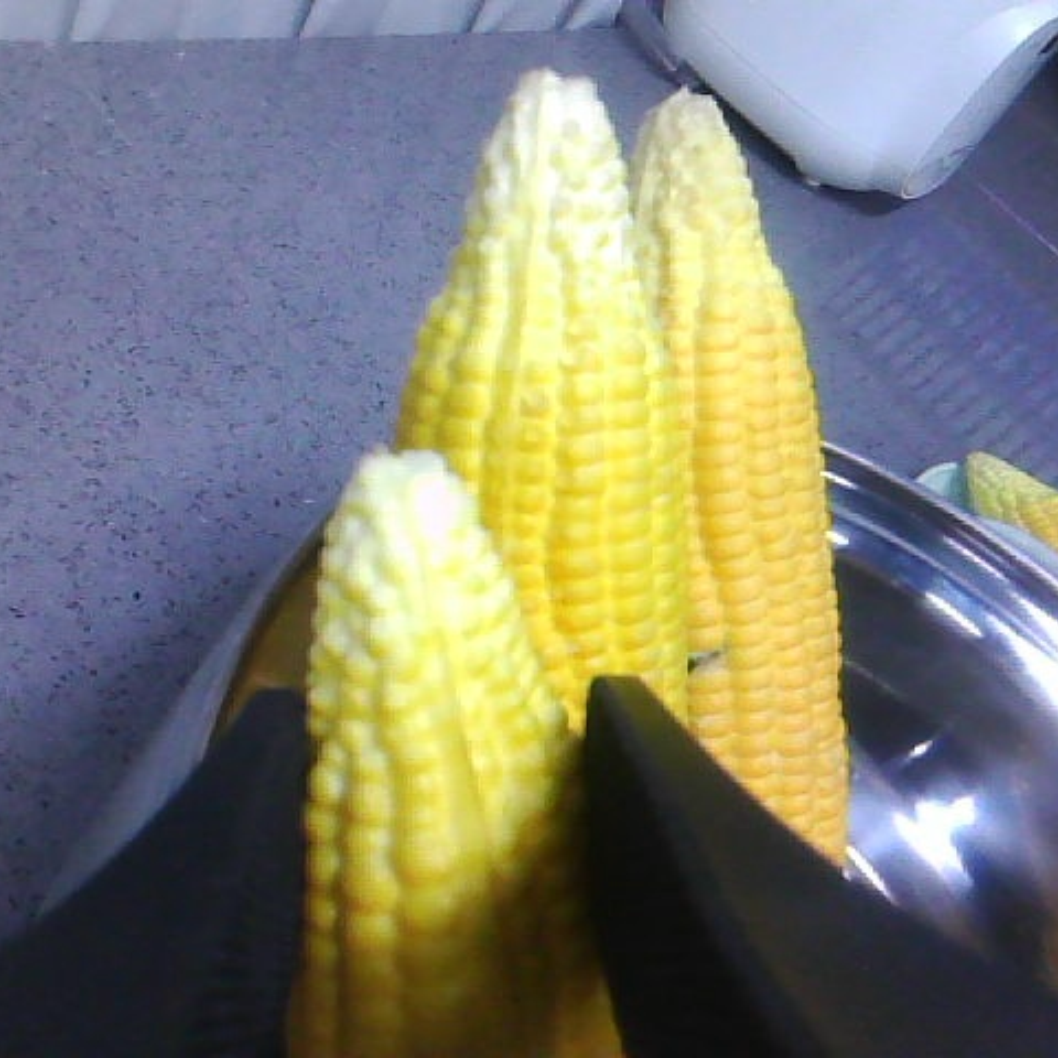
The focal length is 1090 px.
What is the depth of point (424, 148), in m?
0.545
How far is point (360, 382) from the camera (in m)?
0.413
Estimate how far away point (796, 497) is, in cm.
18.9
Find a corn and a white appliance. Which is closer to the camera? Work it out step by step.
Corn: at (450, 946), depth ~ 10.7 cm
White appliance: at (876, 93), depth ~ 63.6 cm
Compare the depths: 10.7 < 63.6
Closer: corn
